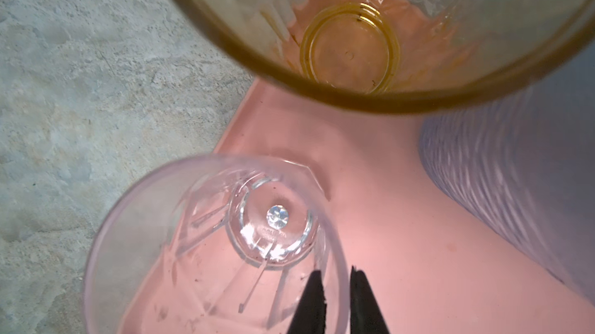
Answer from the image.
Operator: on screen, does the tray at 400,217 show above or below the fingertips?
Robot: above
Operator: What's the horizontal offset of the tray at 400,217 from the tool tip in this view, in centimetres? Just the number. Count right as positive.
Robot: 4.4
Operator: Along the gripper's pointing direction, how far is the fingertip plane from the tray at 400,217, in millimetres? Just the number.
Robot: 73
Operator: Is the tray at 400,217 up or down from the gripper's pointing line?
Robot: down
